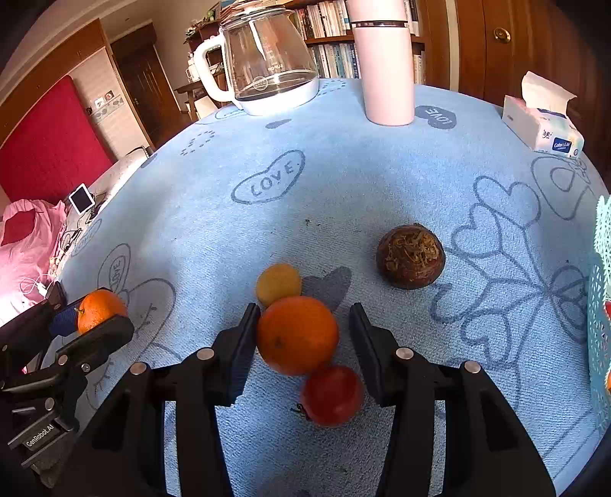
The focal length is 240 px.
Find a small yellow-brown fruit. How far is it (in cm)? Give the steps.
Pixel: (279, 283)
Edges: (255, 291), (300, 275)
Size in the image = sqrt((300 - 255)^2 + (291 - 275)^2) = 48 px
Physical size ≈ 2.6 cm
Distance from the camera = focal length * physical size / size in the image = 240 * 2.6 / 48 = 13.0 cm
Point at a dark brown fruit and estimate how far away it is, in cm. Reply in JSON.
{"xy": [411, 256], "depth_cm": 11.6}
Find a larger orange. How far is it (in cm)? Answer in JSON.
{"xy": [297, 335], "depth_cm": 9.4}
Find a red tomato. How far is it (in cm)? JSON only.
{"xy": [331, 396], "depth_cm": 8.3}
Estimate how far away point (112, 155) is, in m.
2.384
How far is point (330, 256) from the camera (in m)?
0.151
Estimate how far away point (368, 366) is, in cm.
8.1
